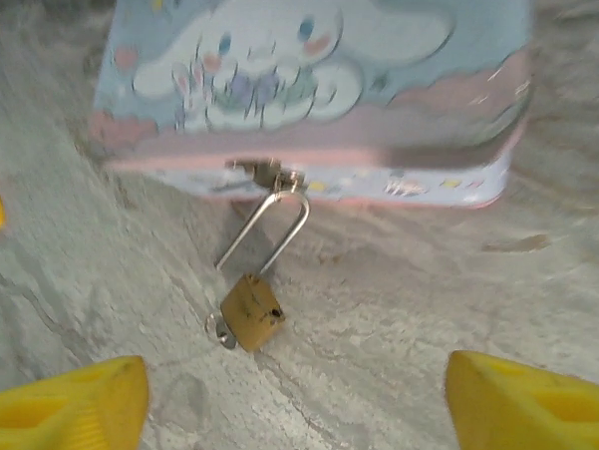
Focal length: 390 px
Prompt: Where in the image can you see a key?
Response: (220, 330)

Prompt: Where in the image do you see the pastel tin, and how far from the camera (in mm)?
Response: (322, 76), 125 millimetres

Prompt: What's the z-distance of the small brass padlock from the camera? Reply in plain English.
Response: Roughly 188 millimetres.

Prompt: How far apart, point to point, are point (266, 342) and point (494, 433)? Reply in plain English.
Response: They're about 137 millimetres apart.

